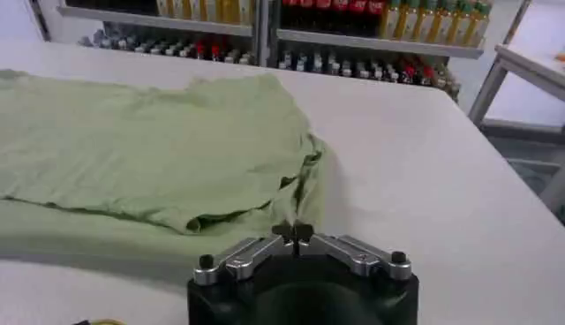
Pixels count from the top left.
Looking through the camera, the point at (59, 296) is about two hundred seventy-three millimetres away.
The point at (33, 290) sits two hundred seventy-four millimetres from the camera.
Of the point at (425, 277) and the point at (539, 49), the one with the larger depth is the point at (539, 49).
